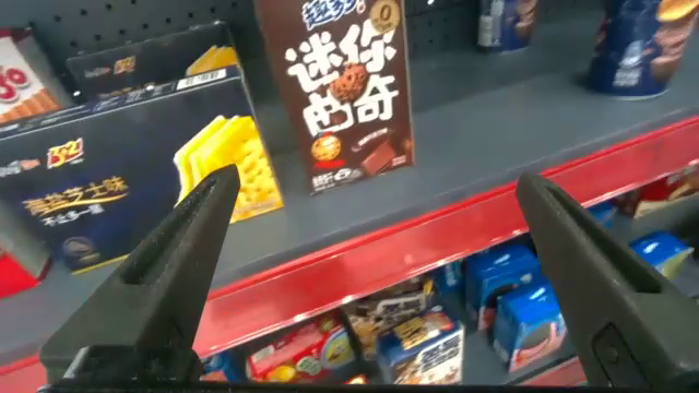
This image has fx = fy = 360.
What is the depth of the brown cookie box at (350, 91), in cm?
25.5
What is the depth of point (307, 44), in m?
0.218
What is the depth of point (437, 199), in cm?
25.9
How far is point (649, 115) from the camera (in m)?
0.308
